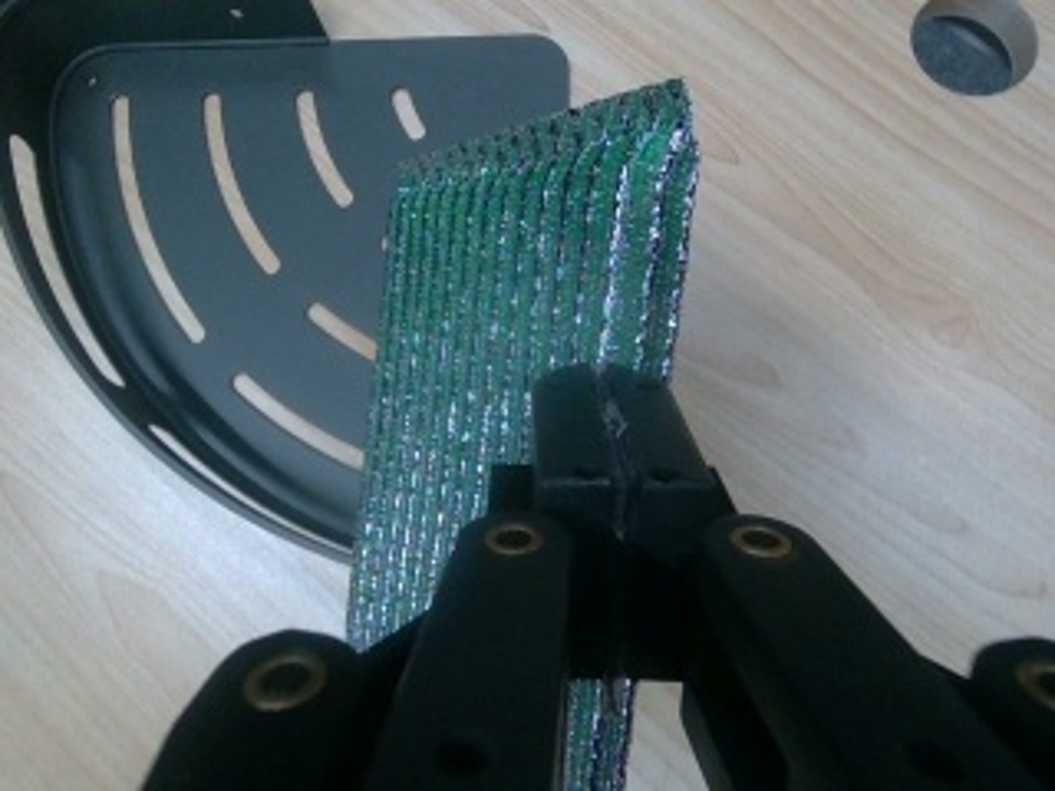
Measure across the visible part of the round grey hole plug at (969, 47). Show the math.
True size ≈ 5.1 cm
Edge pixels: (911, 47), (1036, 47)
Apparent size = 1036 - 911 = 125 px
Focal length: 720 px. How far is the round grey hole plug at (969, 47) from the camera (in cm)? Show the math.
Depth = focal length * true size / apparent size = 720 * 5.1 / 125 = 29.4 cm
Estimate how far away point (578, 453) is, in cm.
8.5
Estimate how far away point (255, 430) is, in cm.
27.6
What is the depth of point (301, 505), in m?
0.27
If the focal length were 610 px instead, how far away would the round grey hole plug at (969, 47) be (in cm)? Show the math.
Depth = focal length * true size / apparent size = 610 * 5.1 / 125 = 24.9 cm
